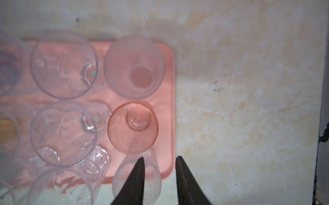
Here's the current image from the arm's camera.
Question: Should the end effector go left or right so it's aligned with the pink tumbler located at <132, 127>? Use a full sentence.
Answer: The pink tumbler located at <132, 127> lies to the gripper's left.

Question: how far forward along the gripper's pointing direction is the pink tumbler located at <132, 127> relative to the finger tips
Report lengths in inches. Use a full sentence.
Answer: The axial distance from the jaws to the pink tumbler located at <132, 127> is 5.2 in.

